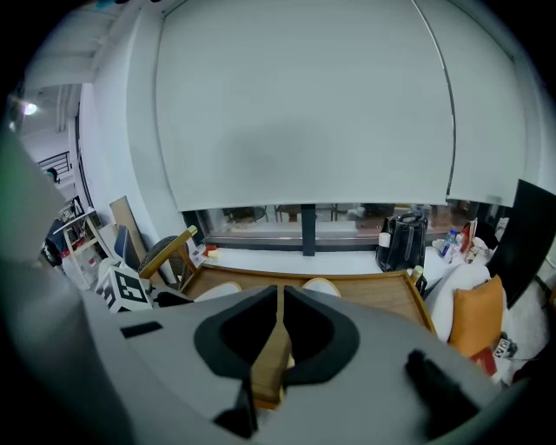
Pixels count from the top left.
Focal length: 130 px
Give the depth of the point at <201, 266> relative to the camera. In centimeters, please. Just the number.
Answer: 40.6
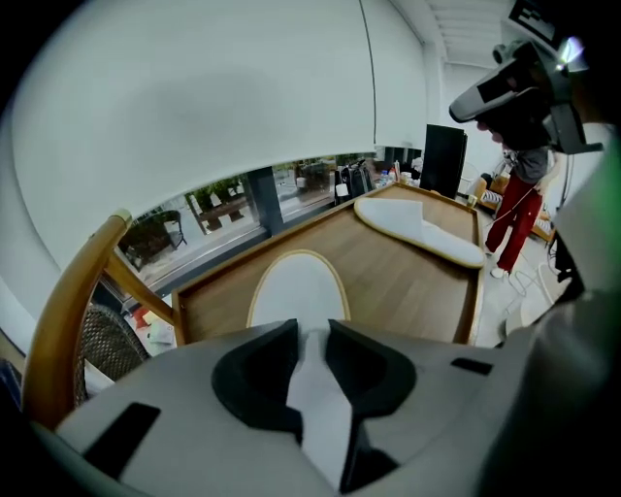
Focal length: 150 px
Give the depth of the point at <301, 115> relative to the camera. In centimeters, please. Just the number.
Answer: 48.6
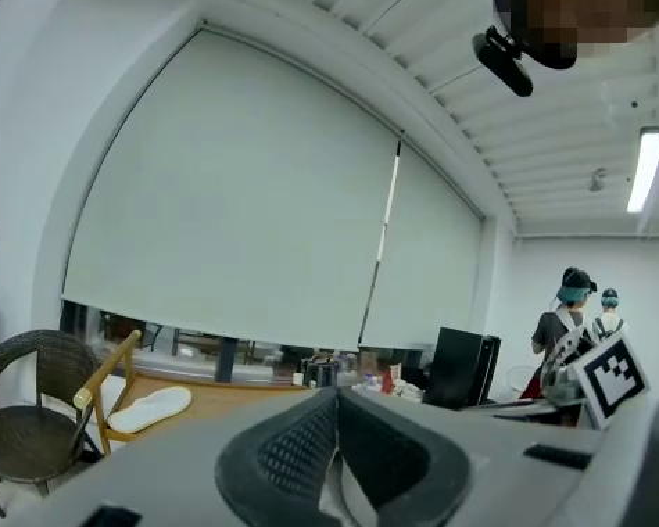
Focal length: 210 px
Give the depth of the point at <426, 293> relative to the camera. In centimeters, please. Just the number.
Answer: 182.0
